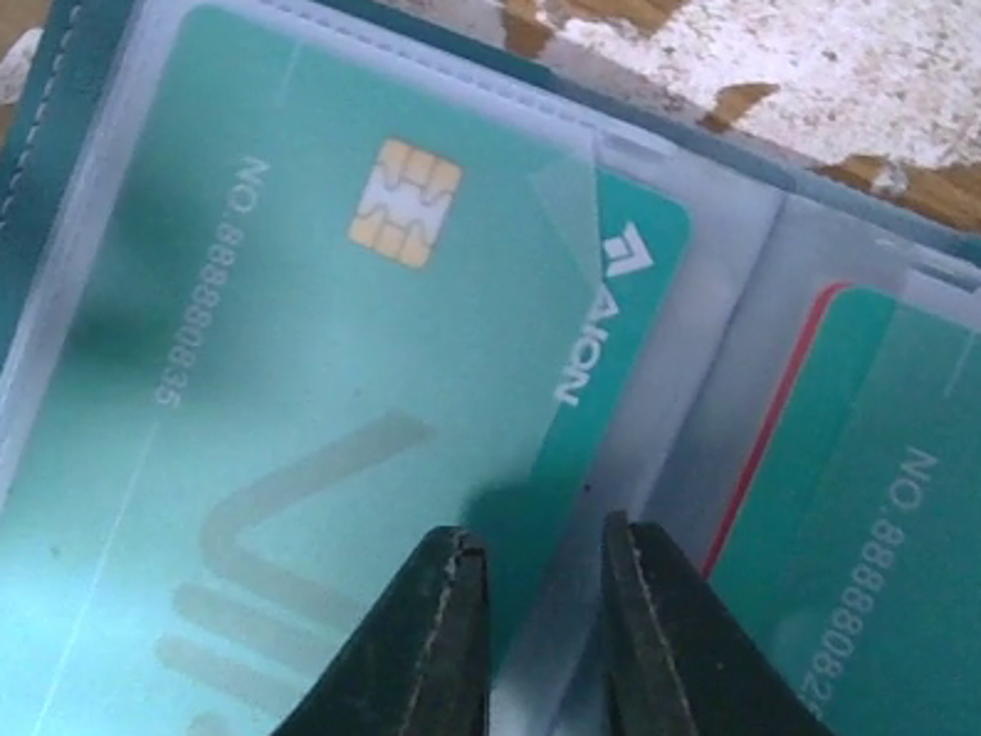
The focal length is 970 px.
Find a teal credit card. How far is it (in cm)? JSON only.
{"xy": [344, 342], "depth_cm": 9.4}
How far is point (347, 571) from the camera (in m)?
0.096
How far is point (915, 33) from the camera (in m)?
0.096
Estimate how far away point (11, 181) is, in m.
0.111
